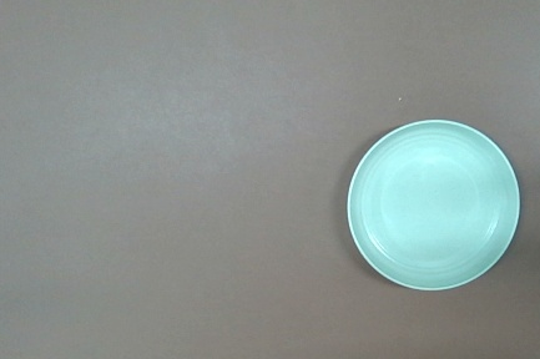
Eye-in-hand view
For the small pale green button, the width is 18.4 centimeters.
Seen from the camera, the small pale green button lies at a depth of 53.4 centimeters.
